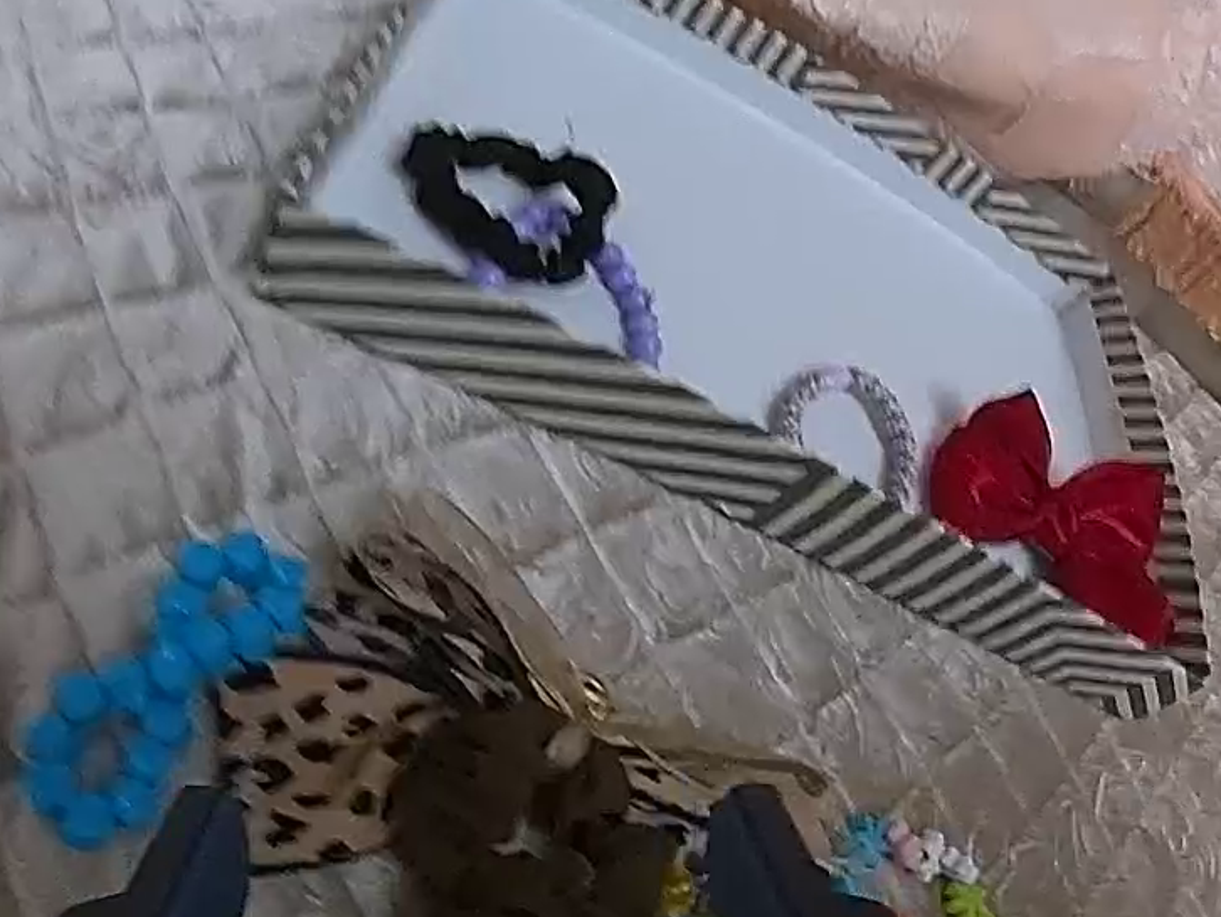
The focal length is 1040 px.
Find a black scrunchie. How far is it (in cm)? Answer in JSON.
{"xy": [439, 152], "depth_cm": 29.1}
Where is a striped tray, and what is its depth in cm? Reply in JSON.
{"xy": [327, 273], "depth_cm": 24.3}
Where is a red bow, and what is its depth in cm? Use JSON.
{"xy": [989, 485], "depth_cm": 32.0}
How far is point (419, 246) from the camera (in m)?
0.282
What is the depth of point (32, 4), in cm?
28.5
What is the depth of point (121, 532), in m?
0.213
